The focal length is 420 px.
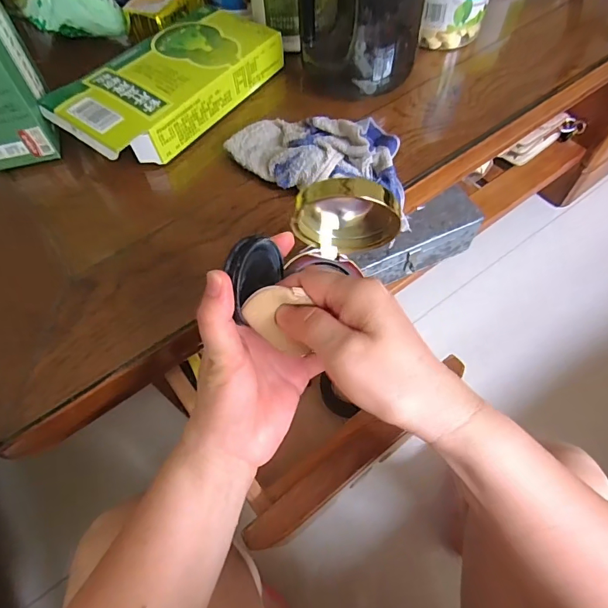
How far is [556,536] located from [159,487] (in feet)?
0.729

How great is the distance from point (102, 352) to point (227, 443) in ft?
0.467

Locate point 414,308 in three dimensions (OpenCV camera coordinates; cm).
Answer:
(24.3, 1.1, 92.9)

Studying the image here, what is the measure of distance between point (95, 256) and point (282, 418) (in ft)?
0.750

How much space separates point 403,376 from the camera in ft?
0.701

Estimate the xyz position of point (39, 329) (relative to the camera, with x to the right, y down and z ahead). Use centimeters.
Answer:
(-21.2, 2.0, 34.3)

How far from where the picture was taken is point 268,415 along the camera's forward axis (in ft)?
0.927

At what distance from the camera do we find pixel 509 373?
920 millimetres

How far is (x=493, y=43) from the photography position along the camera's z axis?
0.634 metres

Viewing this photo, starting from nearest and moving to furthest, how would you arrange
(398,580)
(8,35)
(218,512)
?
(218,512) → (8,35) → (398,580)

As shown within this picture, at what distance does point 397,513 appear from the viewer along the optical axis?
692 mm

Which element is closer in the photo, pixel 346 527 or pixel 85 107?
pixel 85 107

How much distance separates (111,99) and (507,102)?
0.405 m

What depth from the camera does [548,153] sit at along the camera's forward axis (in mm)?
918

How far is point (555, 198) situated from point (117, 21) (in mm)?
990

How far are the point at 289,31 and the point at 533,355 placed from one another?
80.7 cm

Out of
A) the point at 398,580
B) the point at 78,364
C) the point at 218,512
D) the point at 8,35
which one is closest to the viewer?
the point at 218,512

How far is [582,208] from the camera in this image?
103.1 cm

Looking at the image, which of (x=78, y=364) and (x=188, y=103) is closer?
(x=78, y=364)

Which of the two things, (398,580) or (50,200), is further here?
(398,580)

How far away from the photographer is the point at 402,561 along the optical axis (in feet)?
2.208

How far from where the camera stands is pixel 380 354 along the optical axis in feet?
0.704

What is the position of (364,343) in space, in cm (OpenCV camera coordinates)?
(3.1, 2.0, 21.7)
